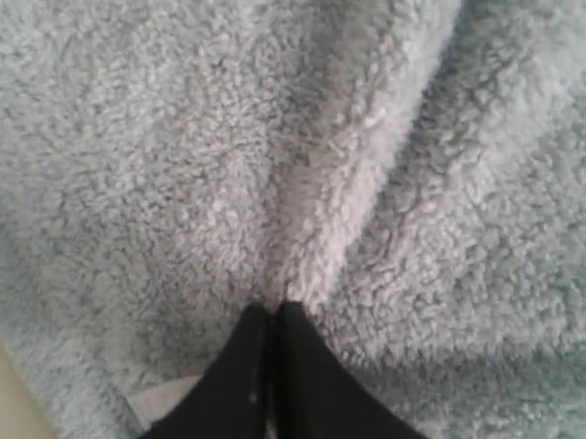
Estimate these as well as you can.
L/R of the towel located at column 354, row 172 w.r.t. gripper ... right
